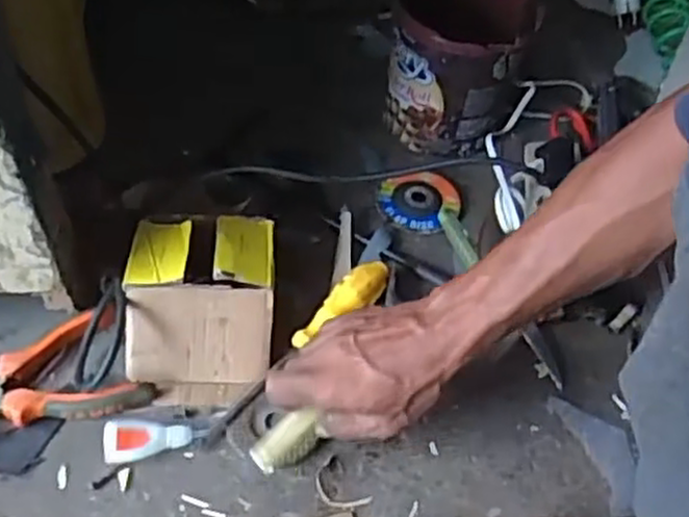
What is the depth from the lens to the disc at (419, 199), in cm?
77.2
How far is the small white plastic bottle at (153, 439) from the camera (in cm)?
57.6
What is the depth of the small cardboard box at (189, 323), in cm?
63.5
